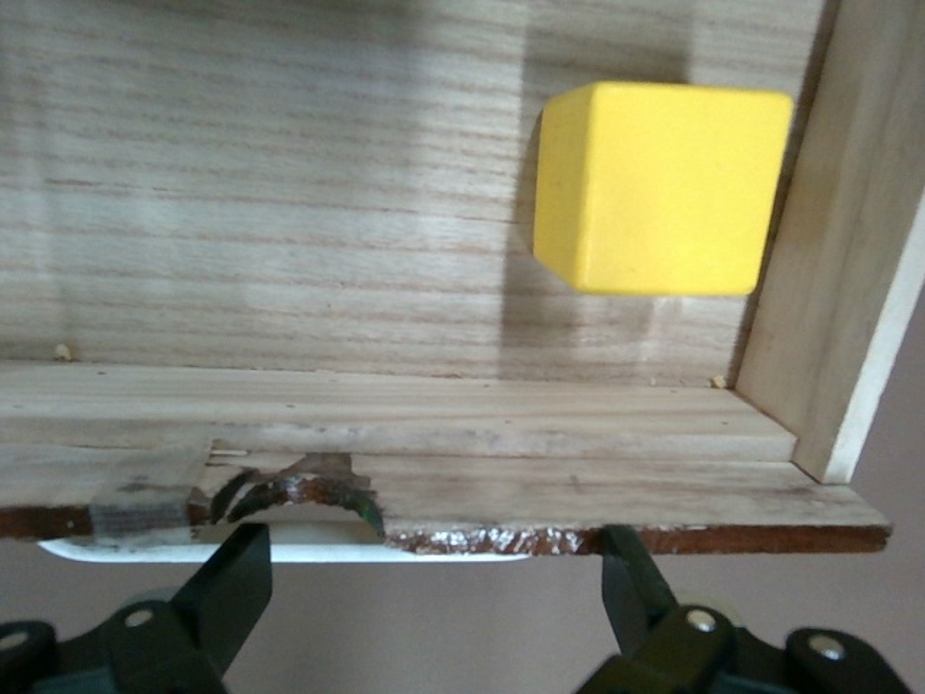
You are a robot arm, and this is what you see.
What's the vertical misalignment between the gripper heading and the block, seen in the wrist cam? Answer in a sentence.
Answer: In the tool frame, the up-or-down offset from the tool line to the block is 0.104 meters up.
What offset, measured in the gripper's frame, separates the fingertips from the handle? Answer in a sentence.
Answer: The three-part move needed to put the fingertips on the handle is 0.036 meters left, 0.011 meters up and 0.016 meters back.
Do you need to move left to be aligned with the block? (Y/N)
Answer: N
